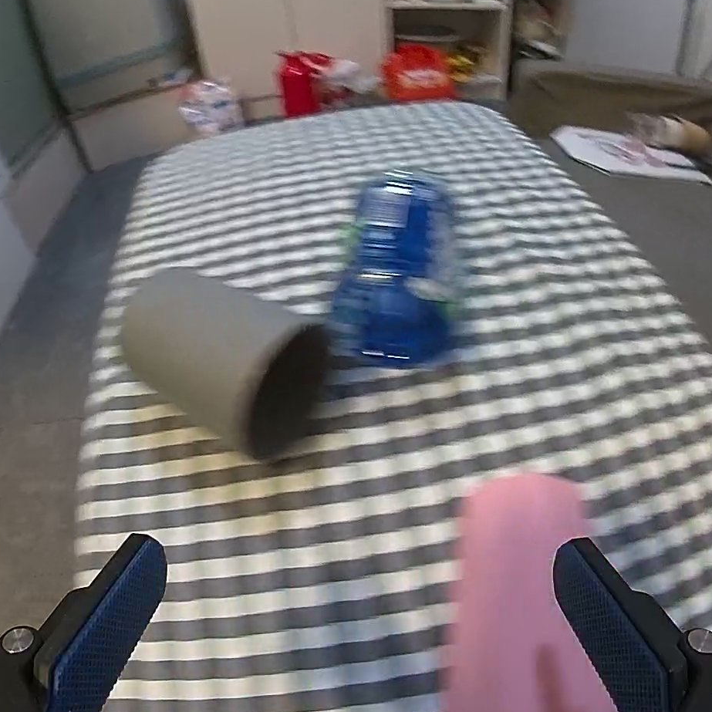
Camera's view: is rightward or leftward the way to push the blue packet seen at x=399, y=278 so it ends up touching the grey cup? Answer: Leftward
Which way, leftward or rightward in the camera's view, must the blue packet seen at x=399, y=278 be slid to knock into the grey cup? Answer: Leftward
